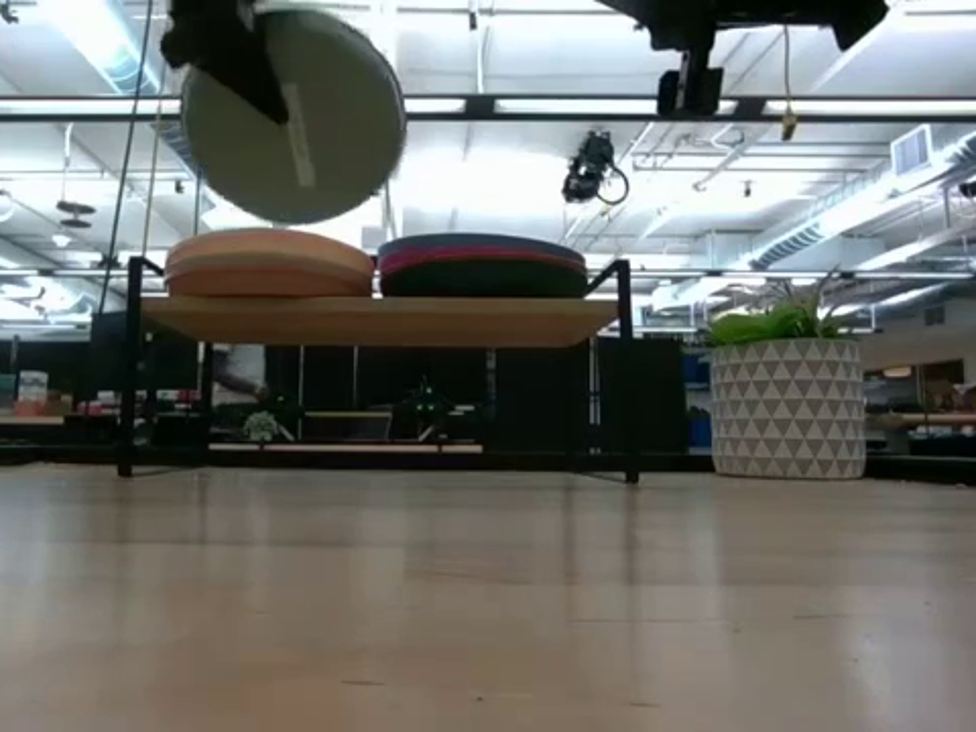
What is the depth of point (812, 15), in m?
0.479
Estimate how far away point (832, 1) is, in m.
0.469
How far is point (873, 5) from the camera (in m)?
0.470
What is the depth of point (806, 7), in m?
0.470
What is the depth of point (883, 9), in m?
0.467
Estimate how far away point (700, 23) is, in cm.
44.9
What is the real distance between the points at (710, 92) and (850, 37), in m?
0.127
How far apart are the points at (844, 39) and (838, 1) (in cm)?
3.6
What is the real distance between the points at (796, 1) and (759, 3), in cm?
2.5
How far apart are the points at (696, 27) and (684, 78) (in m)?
0.044
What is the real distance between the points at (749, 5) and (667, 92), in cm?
7.9
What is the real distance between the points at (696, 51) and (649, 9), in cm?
5.8
